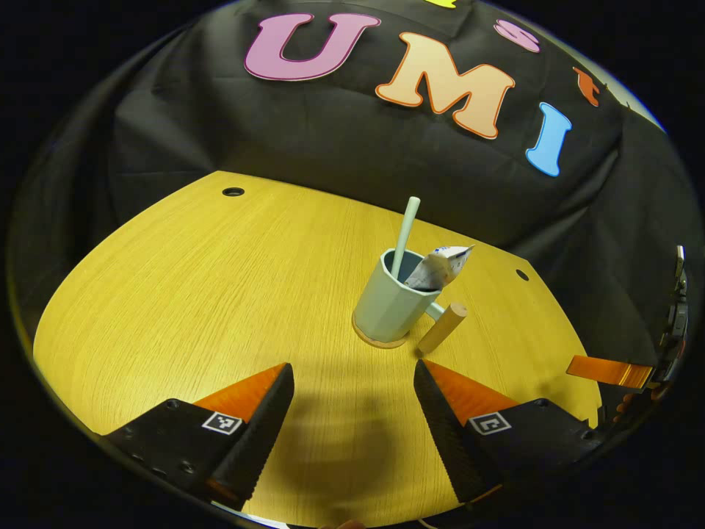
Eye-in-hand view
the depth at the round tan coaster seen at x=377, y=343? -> 28.1 centimeters
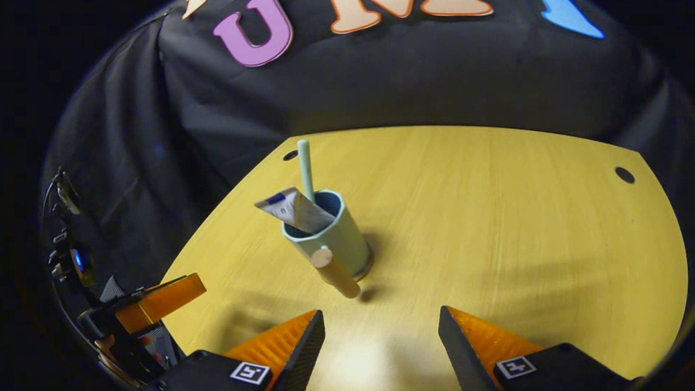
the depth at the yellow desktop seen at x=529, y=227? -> 24.5 centimeters
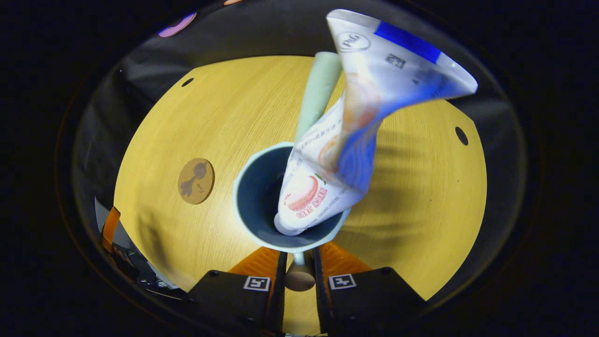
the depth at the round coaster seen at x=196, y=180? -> 19.6 centimeters
